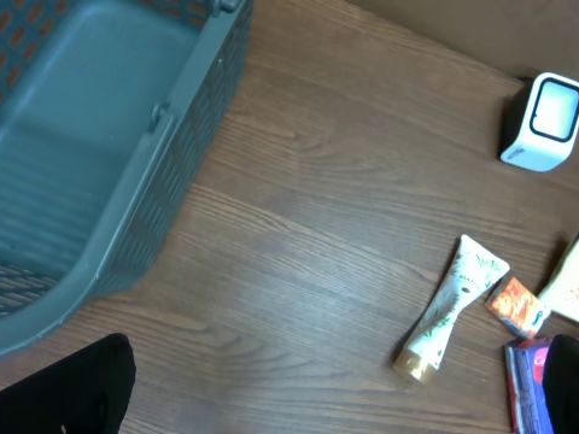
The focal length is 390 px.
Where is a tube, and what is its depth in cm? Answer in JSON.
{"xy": [479, 269], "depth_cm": 53.2}
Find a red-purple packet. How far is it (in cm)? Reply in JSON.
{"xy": [525, 353], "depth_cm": 52.1}
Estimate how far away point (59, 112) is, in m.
0.475
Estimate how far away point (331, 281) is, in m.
0.523
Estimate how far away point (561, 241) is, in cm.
61.1
